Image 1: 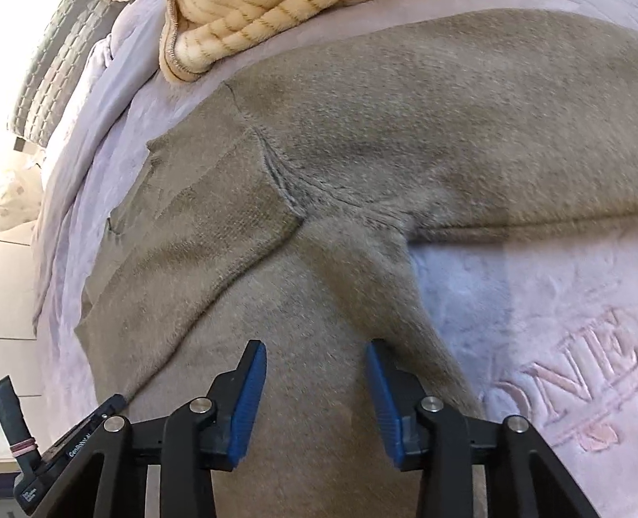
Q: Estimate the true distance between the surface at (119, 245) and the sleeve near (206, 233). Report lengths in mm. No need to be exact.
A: 178 mm
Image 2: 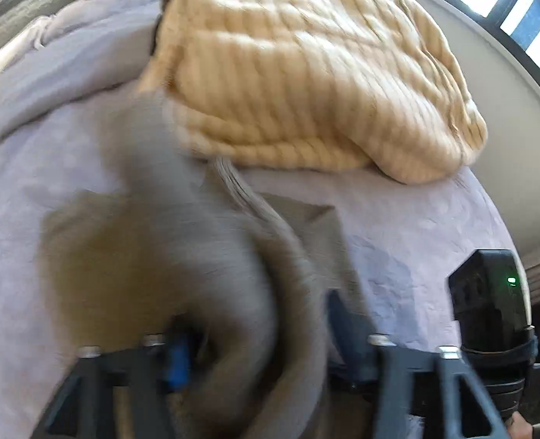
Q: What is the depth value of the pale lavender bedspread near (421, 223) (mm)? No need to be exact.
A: 262 mm
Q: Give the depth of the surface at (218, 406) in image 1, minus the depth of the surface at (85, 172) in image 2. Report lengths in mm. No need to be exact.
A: -118 mm
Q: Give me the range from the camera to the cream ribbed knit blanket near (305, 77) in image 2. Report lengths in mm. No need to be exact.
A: 181 mm
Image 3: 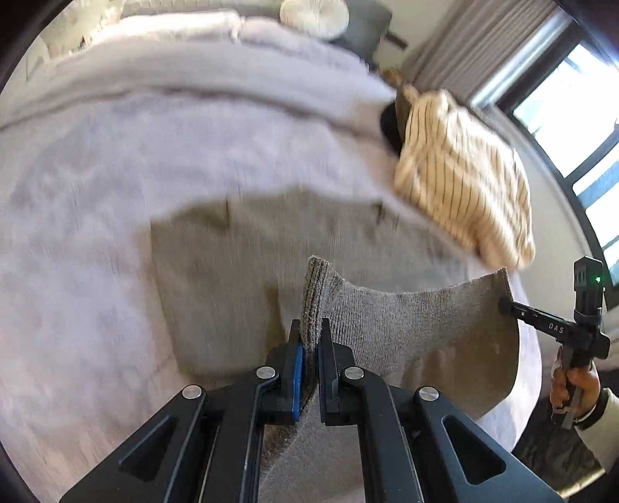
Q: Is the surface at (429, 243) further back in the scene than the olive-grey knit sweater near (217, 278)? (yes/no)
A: Yes
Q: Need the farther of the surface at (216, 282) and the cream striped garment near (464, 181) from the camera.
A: The cream striped garment near (464, 181)
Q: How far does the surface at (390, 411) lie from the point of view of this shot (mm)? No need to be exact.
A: 58 mm
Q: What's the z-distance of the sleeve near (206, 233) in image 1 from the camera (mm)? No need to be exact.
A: 202 mm
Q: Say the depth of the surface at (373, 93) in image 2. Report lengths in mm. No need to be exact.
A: 191 mm
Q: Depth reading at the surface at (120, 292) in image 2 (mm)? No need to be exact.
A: 139 mm
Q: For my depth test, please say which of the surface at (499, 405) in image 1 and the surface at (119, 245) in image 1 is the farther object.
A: The surface at (119, 245) in image 1
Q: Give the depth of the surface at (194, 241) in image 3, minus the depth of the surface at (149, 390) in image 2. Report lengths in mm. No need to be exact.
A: 184 mm
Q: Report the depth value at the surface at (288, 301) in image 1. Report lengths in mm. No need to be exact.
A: 157 mm
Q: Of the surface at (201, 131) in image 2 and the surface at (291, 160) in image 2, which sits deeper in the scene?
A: The surface at (291, 160) in image 2
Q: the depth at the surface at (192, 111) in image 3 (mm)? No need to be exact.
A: 325 mm
